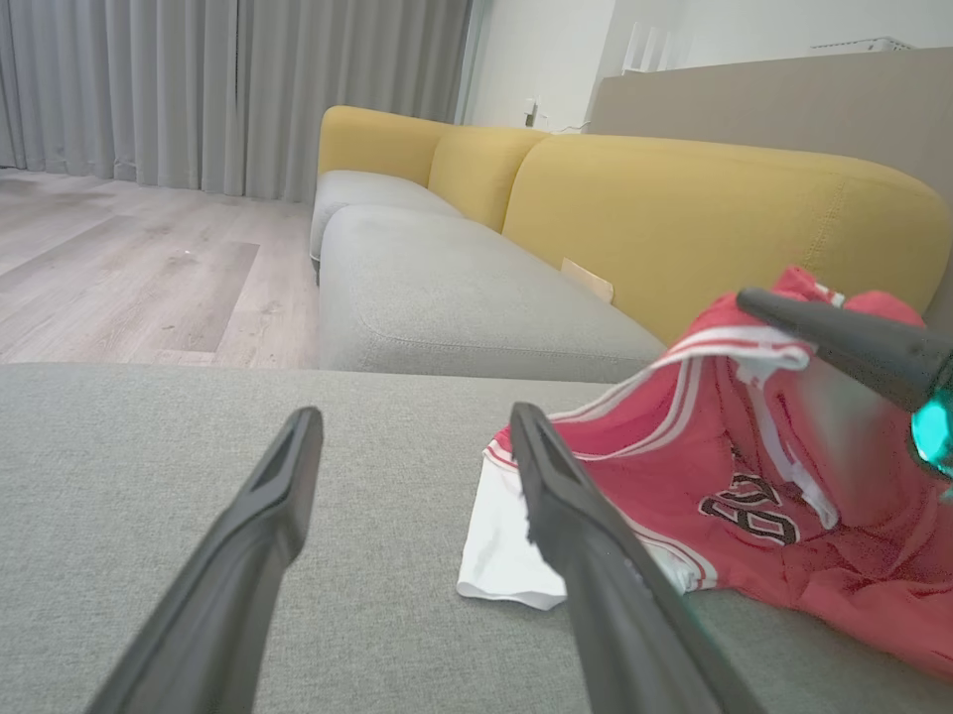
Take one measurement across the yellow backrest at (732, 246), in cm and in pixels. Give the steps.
Physical size ≈ 110.6 cm
Edge pixels: (503, 227), (945, 264)
Size in the image = sqrt((945 - 503)^2 + (264 - 227)^2) = 444 px
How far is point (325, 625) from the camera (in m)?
0.224
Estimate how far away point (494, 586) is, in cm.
25.0
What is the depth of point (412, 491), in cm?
31.1
